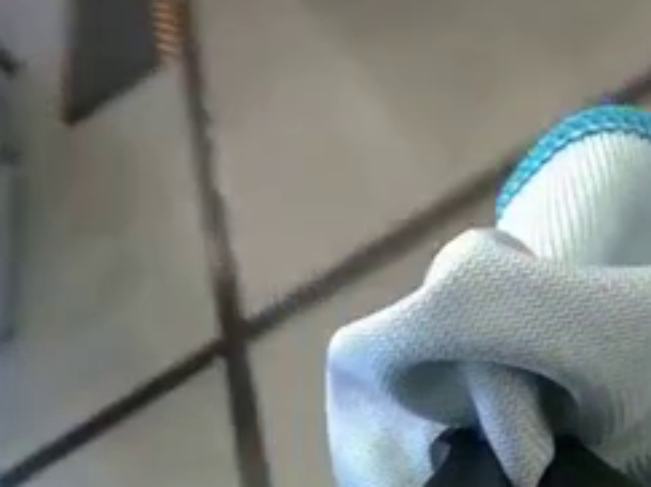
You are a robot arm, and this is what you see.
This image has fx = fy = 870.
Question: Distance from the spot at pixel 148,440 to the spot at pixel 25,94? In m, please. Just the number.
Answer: 1.88

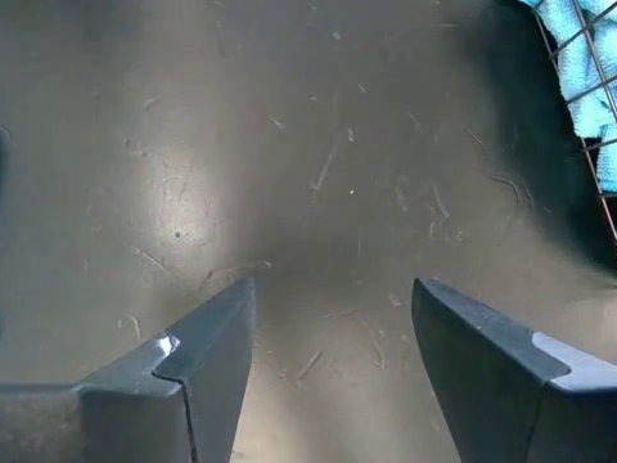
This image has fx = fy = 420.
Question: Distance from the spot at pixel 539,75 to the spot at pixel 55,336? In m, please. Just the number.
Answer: 0.30

